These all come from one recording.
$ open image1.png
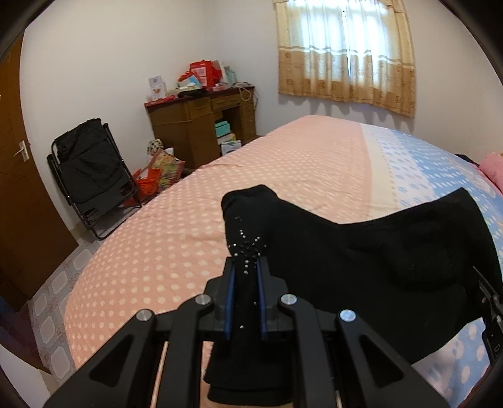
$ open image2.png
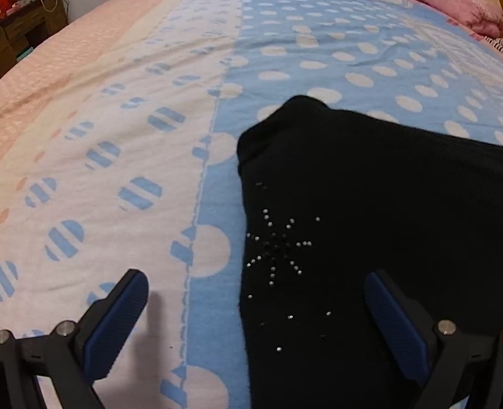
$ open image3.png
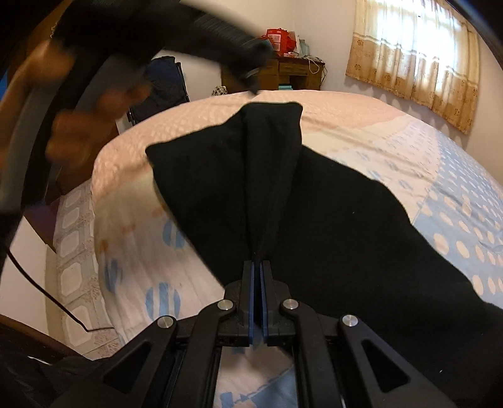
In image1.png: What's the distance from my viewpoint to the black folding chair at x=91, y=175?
105 cm.
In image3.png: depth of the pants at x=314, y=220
16 cm.
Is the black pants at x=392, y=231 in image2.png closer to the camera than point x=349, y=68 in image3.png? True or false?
True.
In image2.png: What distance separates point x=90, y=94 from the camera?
24 cm.
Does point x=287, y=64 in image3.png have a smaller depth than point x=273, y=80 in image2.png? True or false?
False.
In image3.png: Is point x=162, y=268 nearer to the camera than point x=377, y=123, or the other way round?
Point x=162, y=268.
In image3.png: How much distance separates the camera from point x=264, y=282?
10 cm.
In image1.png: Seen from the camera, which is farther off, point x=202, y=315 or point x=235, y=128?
Point x=235, y=128.
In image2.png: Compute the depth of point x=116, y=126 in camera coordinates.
20 cm.
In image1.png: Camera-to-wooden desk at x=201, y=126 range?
151 cm.
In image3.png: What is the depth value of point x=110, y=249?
14 cm.
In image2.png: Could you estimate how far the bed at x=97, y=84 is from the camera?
25 cm.
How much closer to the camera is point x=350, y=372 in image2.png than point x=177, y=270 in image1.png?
13 cm.
